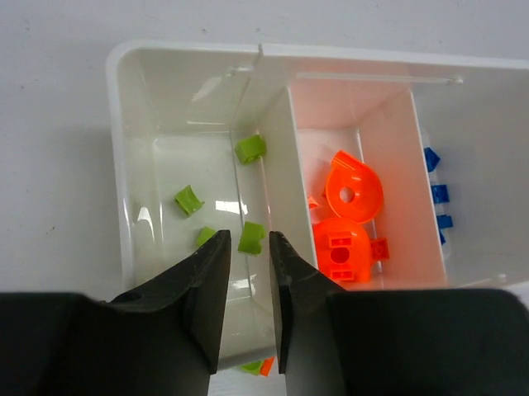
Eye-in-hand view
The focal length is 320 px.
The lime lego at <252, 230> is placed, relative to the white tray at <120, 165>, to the right in this shot.
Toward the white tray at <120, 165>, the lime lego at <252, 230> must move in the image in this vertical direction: up.
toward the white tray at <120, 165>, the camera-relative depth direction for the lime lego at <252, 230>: closer
